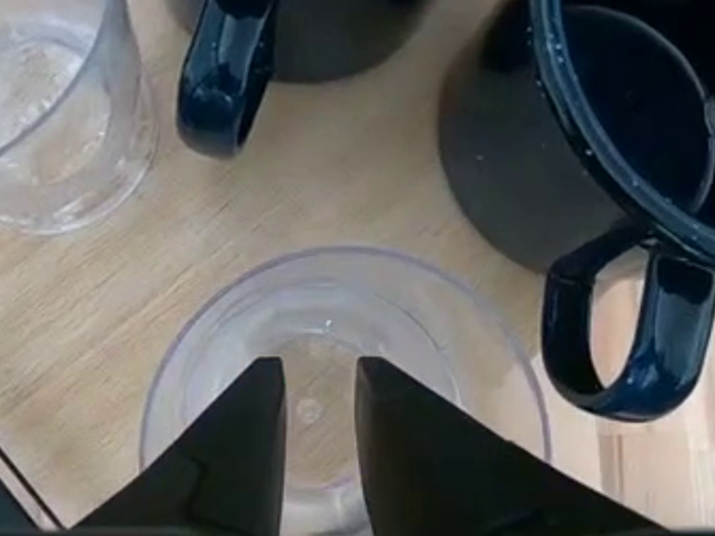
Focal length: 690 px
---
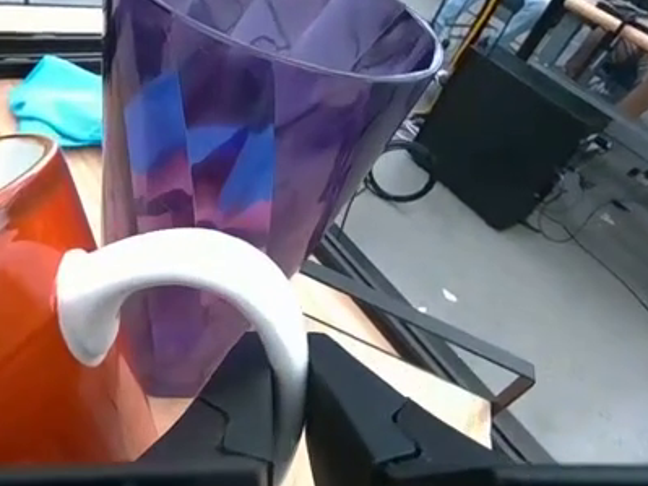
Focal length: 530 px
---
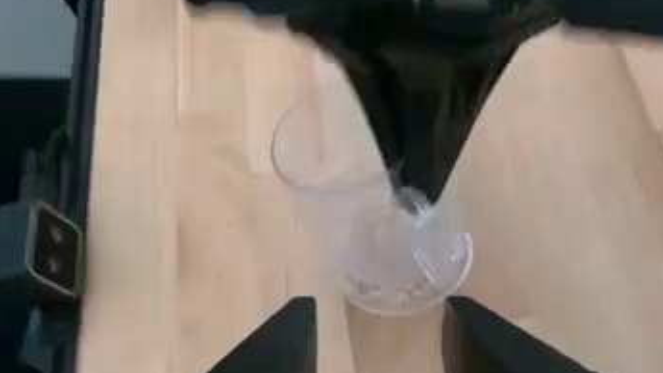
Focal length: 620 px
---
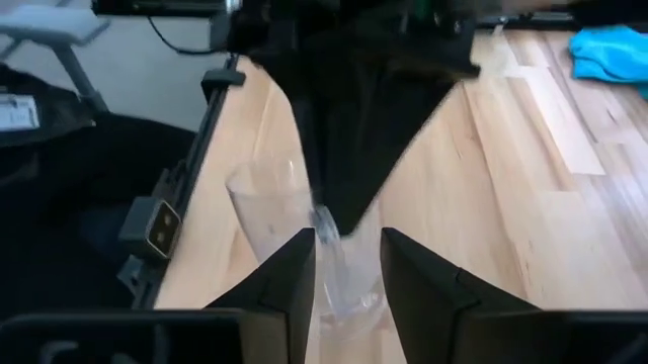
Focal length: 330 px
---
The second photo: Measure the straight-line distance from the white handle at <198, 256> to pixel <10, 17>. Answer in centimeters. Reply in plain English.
They're about 74.6 cm apart.

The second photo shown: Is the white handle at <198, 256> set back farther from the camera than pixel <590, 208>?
no

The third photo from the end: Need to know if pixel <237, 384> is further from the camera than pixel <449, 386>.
no

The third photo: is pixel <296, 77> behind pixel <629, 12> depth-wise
yes

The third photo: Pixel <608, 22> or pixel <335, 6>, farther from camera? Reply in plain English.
Pixel <335, 6>, I'd say.

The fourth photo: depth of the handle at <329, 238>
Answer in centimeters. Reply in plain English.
Looks like 12.7 cm.

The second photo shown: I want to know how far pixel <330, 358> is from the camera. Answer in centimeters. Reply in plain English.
It's roughly 9.2 cm from the lens.

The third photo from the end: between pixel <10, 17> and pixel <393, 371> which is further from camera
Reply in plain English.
pixel <10, 17>

